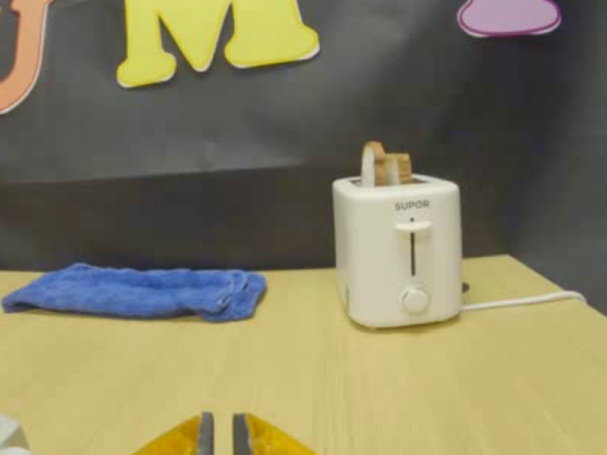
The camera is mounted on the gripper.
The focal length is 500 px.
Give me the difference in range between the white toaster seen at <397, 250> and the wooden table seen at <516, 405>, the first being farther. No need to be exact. 164 millimetres.
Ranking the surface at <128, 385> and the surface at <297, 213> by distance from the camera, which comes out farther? The surface at <297, 213>.
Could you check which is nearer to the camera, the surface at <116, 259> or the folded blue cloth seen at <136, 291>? The folded blue cloth seen at <136, 291>.
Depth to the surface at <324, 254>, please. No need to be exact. 756 millimetres.
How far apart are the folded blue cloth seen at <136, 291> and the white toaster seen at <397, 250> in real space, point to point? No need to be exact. 364 millimetres.
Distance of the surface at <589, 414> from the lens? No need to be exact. 283 millimetres.
